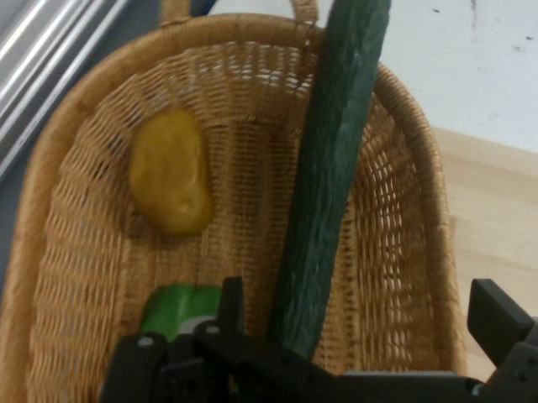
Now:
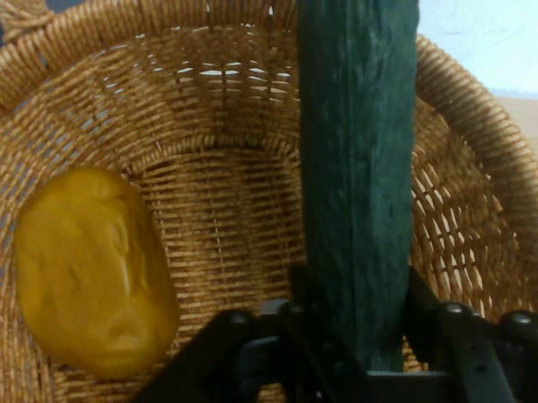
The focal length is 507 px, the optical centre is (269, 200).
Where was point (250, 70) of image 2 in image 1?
[287, 78]
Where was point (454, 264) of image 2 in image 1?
[387, 210]
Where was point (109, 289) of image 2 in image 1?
[184, 174]
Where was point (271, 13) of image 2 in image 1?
[307, 44]
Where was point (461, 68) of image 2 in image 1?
[403, 86]
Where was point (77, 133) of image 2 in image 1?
[173, 96]
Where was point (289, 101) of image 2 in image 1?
[305, 102]
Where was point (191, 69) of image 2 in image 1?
[251, 71]
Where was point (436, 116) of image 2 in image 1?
[389, 116]
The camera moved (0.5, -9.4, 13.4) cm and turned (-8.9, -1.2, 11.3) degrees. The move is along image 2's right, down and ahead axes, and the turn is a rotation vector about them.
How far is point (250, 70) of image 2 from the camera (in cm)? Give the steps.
In image 1: (287, 78)
Lens distortion: small
Without the rotation = (287, 78) rotated by (8.9, 1.2, -11.3) degrees = (265, -11)
Parallax in y = -11 - 70 = -81 px
Pixels from centre = -11 - 200 = -211 px
Depth = (focal length · move down - pixels from centre · move ahead) / parallax = (507 · (-9.4) - (-211) · 13.4) / (-81) = (-4765.8 - (-2827.4)) / (-81) = -1938.4 / (-81) = 23.9 cm
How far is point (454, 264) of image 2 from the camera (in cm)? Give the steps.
In image 1: (387, 210)
Lens distortion: small
Without the rotation = (387, 210) rotated by (8.9, 1.2, -11.3) degrees = (392, 106)
Parallax in y = 106 - 264 = -158 px
Pixels from centre = 106 - 200 = -94 px
Depth = (focal length · move down - pixels from centre · move ahead) / parallax = (507 · (-9.4) - (-94) · 13.4) / (-158) = (-4765.8 - (-1259.6)) / (-158) = -3506.2 / (-158) = 22.2 cm
